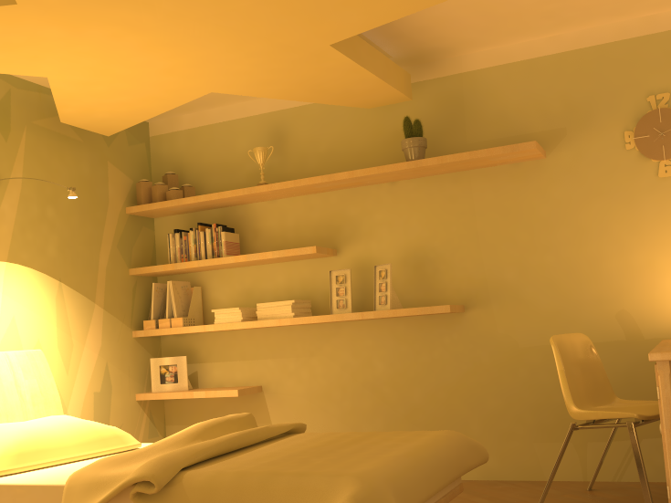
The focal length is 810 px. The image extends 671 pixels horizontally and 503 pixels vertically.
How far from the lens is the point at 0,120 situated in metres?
4.31

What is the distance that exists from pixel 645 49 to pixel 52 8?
2960 mm

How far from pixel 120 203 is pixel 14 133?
0.92 metres

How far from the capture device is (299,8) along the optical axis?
323 cm

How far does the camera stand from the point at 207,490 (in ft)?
8.57

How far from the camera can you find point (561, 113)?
4.44 meters

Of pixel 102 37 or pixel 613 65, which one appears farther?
pixel 613 65

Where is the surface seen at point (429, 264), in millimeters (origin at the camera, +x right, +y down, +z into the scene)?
(541, 74, 4683)

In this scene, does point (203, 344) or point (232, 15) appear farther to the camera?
point (203, 344)

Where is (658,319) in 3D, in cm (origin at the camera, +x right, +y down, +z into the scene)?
(165, 35, 418)

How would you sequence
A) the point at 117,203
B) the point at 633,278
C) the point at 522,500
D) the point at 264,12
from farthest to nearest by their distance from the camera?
1. the point at 117,203
2. the point at 633,278
3. the point at 522,500
4. the point at 264,12

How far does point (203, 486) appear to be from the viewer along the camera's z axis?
2.63 m

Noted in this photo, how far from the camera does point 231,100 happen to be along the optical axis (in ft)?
17.1

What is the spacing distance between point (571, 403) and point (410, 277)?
53.8 inches

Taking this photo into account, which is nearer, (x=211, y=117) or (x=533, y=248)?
(x=533, y=248)

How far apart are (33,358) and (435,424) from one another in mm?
2237

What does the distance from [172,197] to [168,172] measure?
10.8 inches

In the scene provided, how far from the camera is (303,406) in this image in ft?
16.2

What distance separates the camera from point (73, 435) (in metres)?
3.55

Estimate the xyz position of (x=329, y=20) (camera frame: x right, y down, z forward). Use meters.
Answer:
(-0.03, -0.95, 3.38)

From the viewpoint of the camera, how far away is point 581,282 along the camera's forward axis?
4.34 metres

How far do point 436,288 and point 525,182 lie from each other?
0.77m

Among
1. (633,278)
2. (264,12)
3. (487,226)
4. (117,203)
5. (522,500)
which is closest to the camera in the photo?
(264,12)
